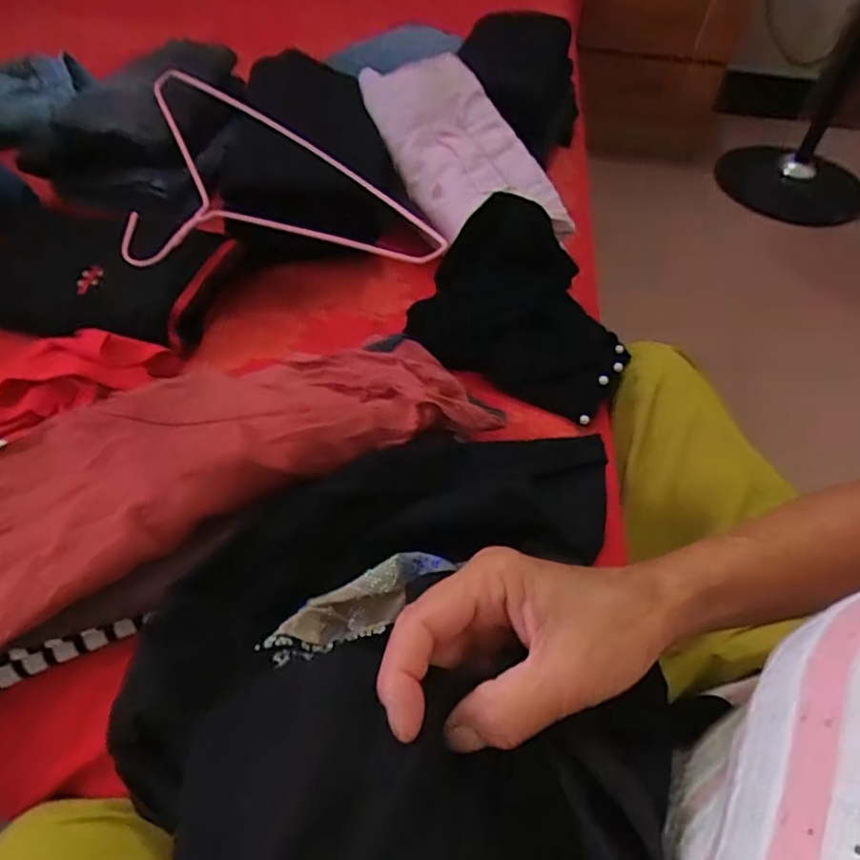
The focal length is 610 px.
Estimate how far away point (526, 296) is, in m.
0.544
